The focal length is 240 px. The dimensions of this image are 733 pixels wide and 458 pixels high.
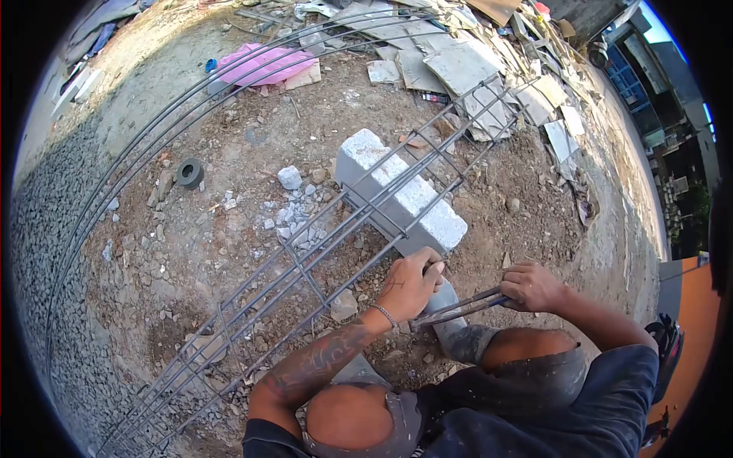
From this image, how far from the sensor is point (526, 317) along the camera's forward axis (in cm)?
63.3

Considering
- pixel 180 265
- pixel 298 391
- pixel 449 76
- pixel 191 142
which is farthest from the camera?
pixel 449 76

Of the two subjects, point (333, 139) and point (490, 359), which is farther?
point (333, 139)

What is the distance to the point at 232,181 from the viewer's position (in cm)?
56.0

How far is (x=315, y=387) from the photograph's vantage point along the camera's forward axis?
25.4 centimetres

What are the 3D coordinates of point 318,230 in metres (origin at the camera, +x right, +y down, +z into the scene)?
(-0.125, -0.014, 0.575)

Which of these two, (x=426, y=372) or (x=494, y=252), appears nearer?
(x=426, y=372)

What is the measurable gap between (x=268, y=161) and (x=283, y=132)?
0.338 ft

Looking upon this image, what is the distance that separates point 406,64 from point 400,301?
0.778 meters

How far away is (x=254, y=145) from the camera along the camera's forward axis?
588 mm

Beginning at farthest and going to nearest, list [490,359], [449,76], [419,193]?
1. [449,76]
2. [419,193]
3. [490,359]

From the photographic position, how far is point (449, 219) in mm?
421

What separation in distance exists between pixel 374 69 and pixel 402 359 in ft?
2.973

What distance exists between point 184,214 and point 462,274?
0.809 metres

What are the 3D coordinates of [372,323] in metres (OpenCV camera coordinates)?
(0.004, 0.108, 0.276)

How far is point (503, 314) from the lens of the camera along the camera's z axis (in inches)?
24.46

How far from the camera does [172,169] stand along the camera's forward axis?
52.0 cm

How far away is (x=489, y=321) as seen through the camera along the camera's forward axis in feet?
2.031

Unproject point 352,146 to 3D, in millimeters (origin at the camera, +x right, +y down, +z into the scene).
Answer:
(-31, -167, 415)

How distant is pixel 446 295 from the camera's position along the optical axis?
1.800ft

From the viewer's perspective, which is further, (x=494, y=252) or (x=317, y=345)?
(x=494, y=252)

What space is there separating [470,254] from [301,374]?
54.4cm

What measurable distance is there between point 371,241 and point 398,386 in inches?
15.98
